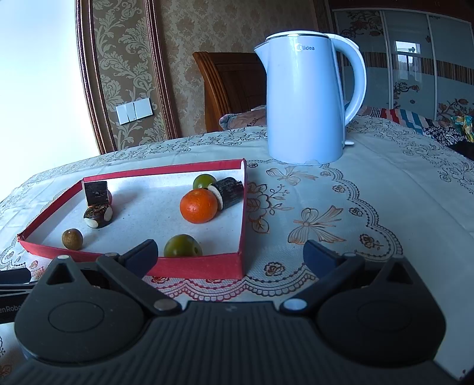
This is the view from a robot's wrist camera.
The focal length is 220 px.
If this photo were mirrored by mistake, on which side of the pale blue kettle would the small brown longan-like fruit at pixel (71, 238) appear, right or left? right
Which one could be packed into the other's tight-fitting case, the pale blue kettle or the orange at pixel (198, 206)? the orange
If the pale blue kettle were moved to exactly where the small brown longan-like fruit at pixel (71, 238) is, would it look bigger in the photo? yes
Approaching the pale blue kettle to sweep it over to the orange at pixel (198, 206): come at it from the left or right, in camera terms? right
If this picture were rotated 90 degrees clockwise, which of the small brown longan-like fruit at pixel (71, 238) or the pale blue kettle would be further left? the small brown longan-like fruit
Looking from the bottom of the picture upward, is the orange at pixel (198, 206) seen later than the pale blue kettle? no
